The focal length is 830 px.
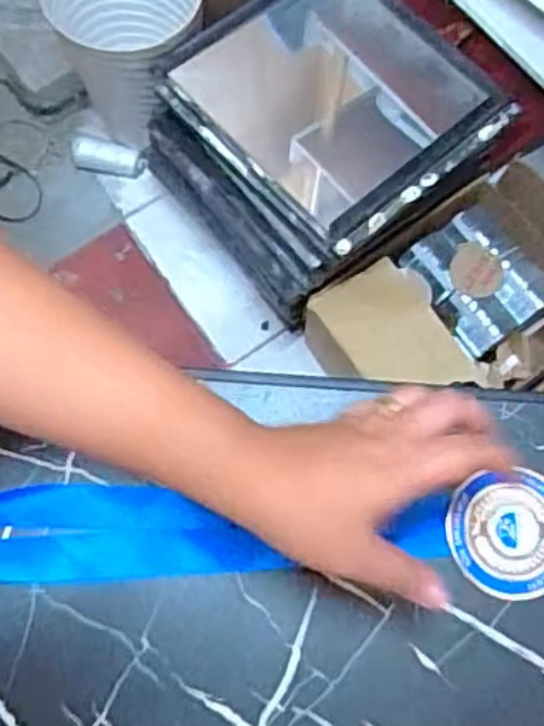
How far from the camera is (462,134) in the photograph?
1.034 metres

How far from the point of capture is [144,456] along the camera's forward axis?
0.391m

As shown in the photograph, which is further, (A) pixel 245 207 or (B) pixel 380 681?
(A) pixel 245 207

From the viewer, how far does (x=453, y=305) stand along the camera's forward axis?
119.7 cm

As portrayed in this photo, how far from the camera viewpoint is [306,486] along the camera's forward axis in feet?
1.306

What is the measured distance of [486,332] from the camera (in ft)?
3.927

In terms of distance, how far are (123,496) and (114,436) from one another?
13.0cm

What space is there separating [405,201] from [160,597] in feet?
2.189

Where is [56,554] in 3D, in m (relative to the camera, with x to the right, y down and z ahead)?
(-0.122, 0.107, 0.499)

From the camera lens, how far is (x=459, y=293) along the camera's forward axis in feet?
3.926

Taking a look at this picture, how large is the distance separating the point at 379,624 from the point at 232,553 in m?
0.093

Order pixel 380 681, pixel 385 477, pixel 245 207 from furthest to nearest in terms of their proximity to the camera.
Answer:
pixel 245 207 > pixel 380 681 > pixel 385 477

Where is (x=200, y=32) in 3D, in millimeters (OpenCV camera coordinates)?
(-94, -438, 1053)

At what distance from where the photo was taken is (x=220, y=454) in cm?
39.0

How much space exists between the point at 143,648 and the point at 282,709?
0.084 meters

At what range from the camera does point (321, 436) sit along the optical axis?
42.9 cm

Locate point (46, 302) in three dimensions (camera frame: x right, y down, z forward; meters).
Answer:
(-0.099, -0.028, 0.369)

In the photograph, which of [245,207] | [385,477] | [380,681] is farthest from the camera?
[245,207]

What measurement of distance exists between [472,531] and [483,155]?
2.538 ft

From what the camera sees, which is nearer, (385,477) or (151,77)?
(385,477)

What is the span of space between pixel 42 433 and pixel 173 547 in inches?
5.60

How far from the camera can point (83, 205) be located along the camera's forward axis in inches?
53.92
